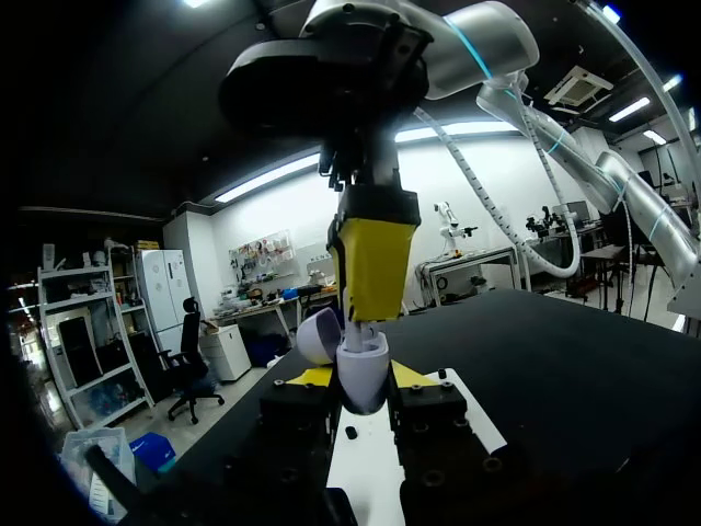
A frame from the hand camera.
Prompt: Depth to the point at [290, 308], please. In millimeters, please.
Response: Somewhere near 3010 mm.

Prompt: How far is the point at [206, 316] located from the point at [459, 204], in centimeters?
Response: It comes to 397 cm.

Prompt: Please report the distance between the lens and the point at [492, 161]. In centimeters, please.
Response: I'd say 276 cm.

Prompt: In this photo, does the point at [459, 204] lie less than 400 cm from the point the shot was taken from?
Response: yes

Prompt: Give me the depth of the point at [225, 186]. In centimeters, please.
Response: I'd say 283 cm.

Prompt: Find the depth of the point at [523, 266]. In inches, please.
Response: Depth: 105 in.

